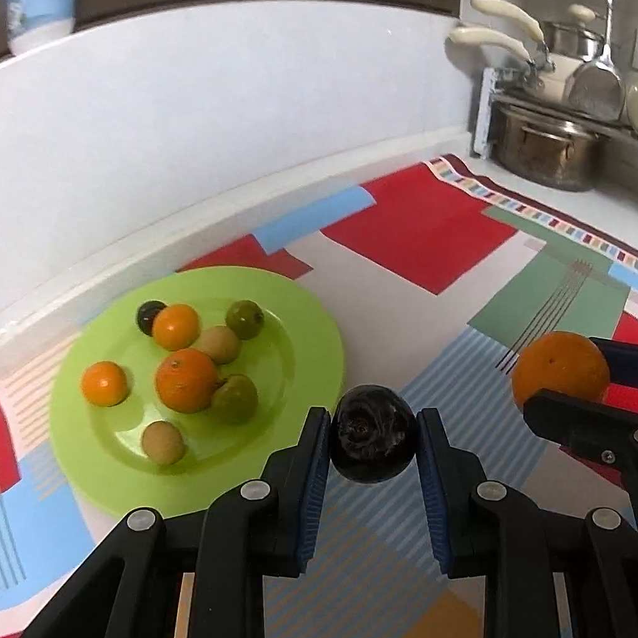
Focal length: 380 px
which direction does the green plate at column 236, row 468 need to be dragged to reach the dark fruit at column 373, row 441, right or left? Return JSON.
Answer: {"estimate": "right"}
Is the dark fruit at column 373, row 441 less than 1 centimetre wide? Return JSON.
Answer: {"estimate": false}
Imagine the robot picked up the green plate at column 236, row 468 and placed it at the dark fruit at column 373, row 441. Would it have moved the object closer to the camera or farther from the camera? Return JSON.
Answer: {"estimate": "closer"}
